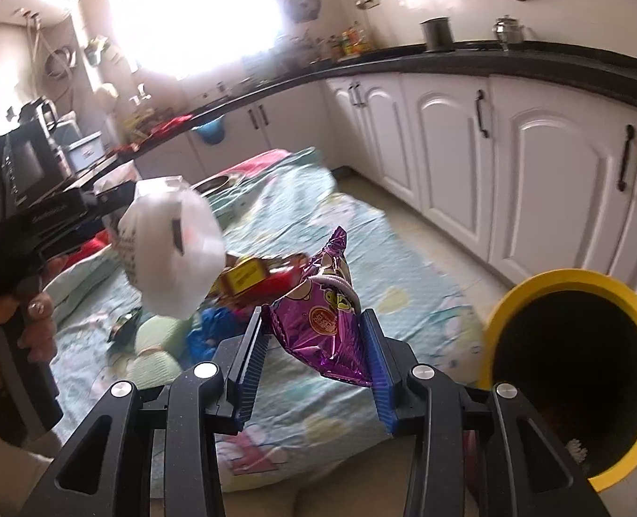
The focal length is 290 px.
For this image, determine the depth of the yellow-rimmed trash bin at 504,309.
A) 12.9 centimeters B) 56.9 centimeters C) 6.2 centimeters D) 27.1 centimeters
D
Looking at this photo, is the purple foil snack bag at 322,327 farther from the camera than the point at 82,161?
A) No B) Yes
A
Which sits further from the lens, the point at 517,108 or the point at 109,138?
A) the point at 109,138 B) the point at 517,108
A
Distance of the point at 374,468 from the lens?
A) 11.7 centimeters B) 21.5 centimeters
B
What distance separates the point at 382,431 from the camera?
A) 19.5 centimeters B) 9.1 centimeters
A
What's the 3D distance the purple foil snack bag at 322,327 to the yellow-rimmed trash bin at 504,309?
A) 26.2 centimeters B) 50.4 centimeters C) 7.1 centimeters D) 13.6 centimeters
A
